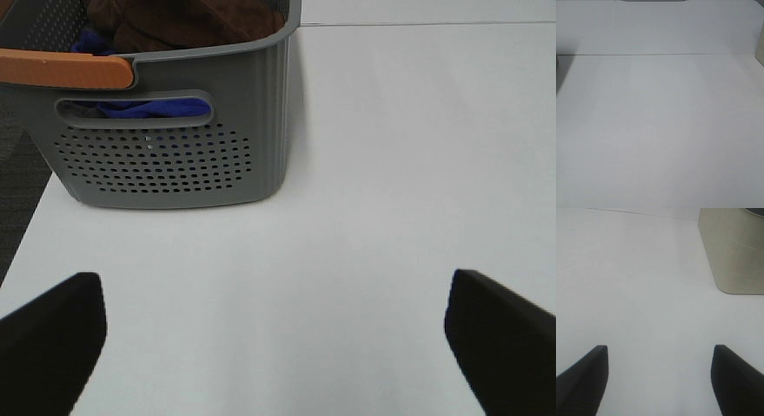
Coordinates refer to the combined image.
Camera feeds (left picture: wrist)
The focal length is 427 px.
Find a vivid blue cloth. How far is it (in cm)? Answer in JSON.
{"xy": [157, 107], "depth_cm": 36.6}
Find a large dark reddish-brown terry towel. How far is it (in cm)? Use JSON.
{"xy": [192, 21], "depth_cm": 47.4}
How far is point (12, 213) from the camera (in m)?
1.36
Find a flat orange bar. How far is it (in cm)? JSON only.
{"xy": [65, 70], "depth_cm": 29.6}
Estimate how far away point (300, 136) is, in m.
0.52
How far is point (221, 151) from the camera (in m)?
0.38
